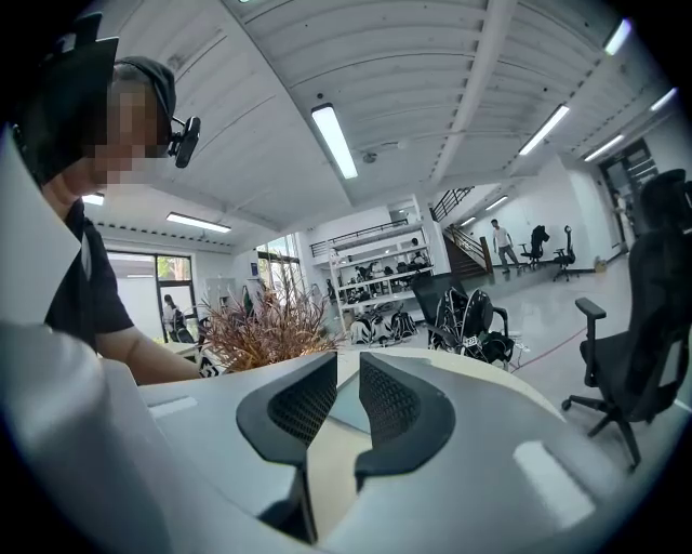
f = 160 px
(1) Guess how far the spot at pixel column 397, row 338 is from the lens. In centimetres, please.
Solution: Close to 243.4 centimetres.
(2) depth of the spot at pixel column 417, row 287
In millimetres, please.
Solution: The spot at pixel column 417, row 287 sits about 1282 millimetres away.
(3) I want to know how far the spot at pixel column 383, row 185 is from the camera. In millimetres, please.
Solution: Looks like 3153 millimetres.
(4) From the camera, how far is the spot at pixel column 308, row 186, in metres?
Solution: Roughly 2.666 metres from the viewpoint.
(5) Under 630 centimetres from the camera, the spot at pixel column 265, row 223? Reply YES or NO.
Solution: YES.
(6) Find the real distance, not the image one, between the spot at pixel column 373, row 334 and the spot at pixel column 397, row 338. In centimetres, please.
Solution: approx 39.4 centimetres
